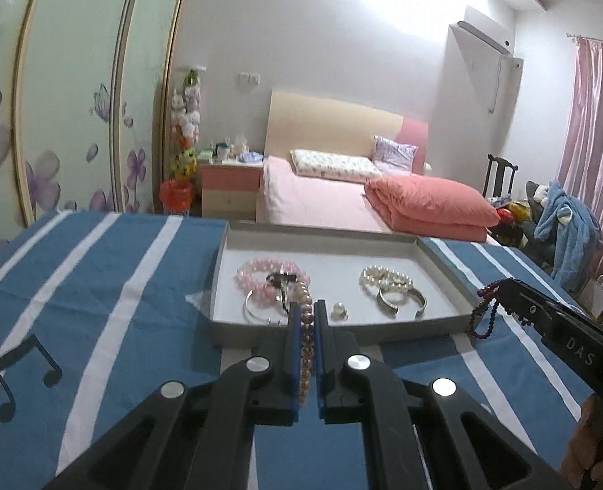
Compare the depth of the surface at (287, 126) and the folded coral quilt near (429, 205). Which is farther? The surface at (287, 126).
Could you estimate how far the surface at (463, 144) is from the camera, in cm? 244.6 cm.
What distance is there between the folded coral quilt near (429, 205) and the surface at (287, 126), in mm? 1352 mm.
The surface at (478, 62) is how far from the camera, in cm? 200.1 cm.
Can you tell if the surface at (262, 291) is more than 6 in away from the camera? Yes.
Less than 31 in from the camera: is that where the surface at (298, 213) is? No.
